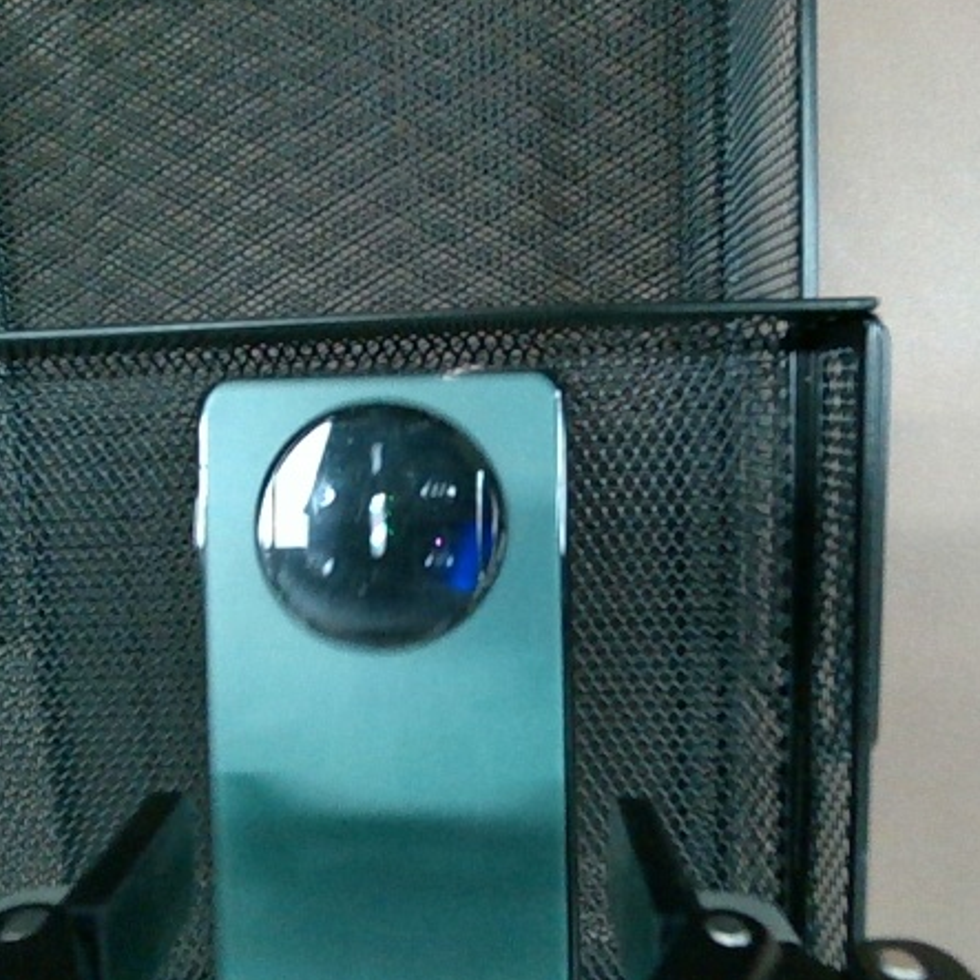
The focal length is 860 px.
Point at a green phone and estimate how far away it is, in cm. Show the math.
Pixel: (381, 516)
Edge pixels: (208, 716), (564, 708)
Size in the image = √((564 − 208)² + (716 − 708)²) = 356 px
Real size ≈ 7.1 cm
Depth = focal length × real size ÷ size in the image = 860 × 7.1 ÷ 356 = 17.2 cm
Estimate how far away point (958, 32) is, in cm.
27.6
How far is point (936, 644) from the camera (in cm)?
30.4
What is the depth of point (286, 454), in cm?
16.4
